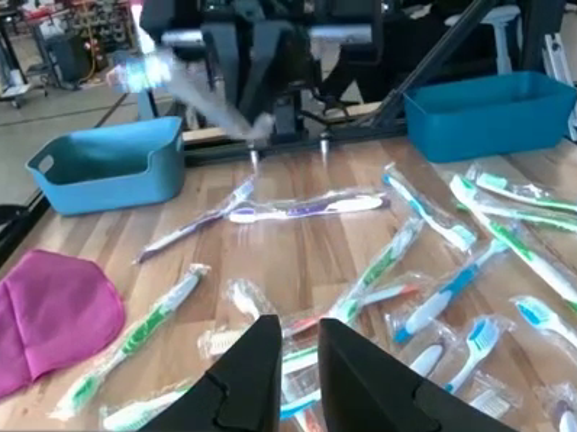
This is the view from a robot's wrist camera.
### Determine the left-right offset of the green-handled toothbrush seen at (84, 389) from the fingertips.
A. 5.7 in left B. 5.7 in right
A

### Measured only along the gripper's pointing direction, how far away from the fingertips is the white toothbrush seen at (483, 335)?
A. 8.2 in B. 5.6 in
A

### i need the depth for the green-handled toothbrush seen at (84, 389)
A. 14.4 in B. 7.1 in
A

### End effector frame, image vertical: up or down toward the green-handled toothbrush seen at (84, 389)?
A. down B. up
A

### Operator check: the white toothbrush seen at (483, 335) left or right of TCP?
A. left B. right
B

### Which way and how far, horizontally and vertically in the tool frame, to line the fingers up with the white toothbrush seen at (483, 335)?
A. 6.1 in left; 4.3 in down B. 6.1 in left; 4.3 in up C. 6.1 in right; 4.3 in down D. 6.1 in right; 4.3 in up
C

